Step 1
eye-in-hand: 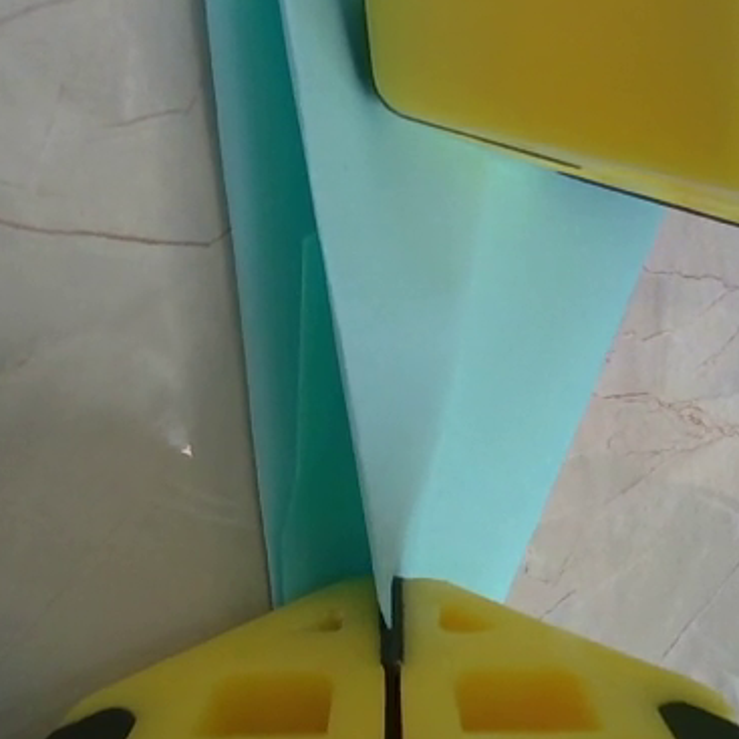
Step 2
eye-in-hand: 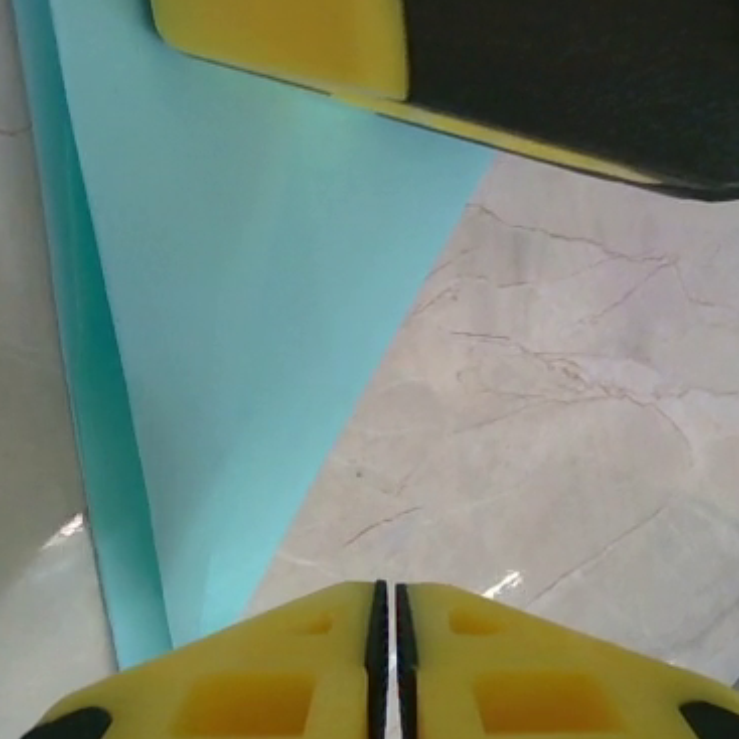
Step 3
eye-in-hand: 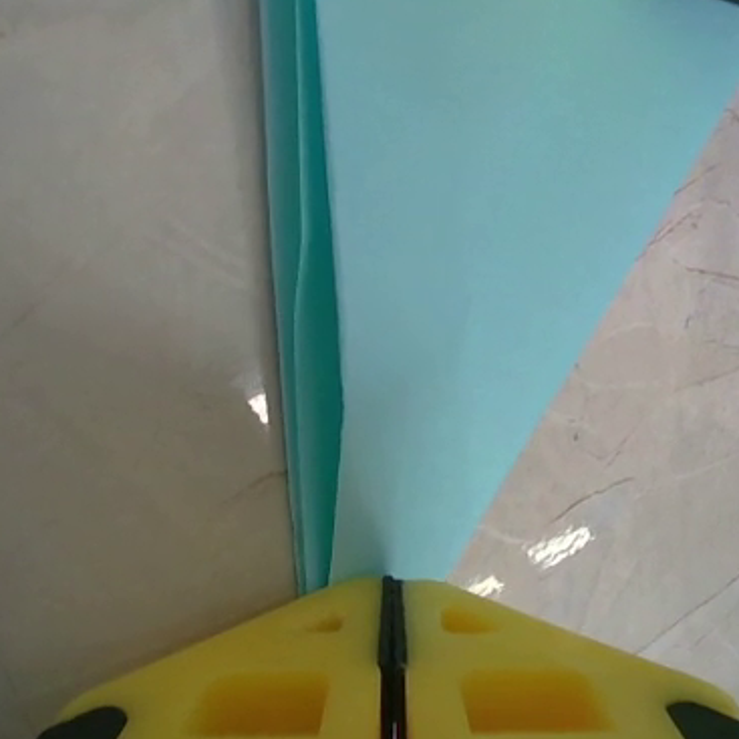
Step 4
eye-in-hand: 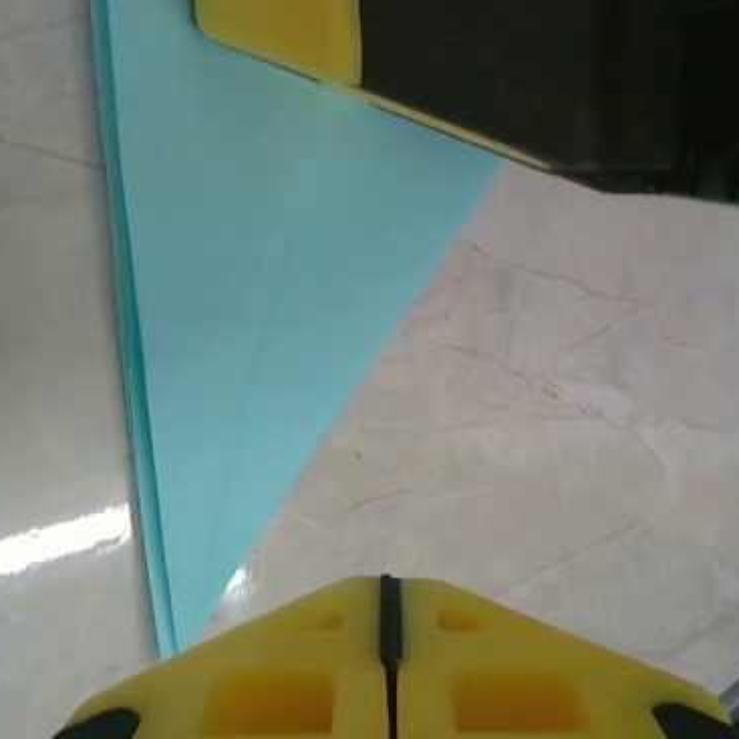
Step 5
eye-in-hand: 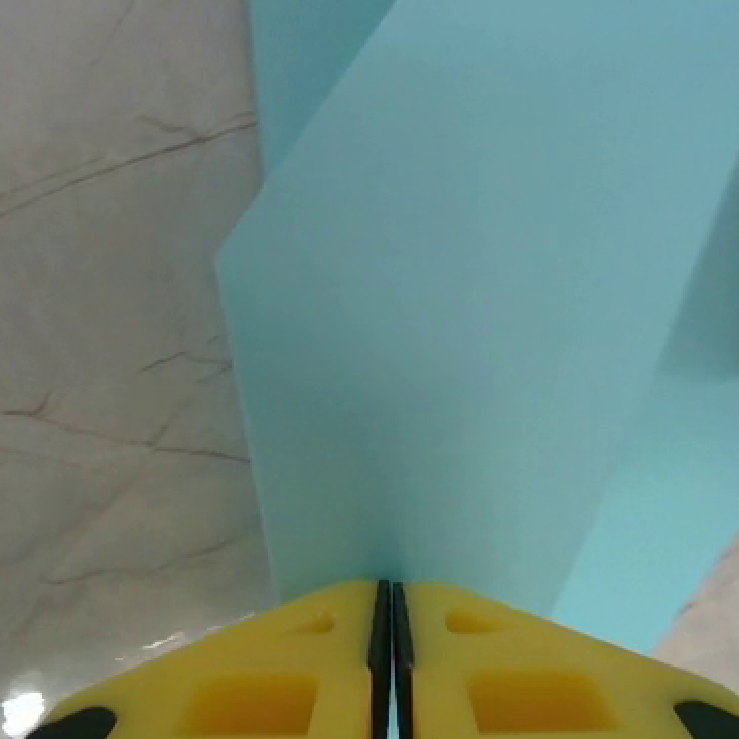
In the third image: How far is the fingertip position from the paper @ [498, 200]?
The Euclidean distance from the gripper fingertips to the paper @ [498, 200] is 5.1cm.
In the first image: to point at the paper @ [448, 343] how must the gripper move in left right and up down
Lining the jaws up with the paper @ [448, 343] requires a translation of 0.7cm to the right and 2.6cm up.
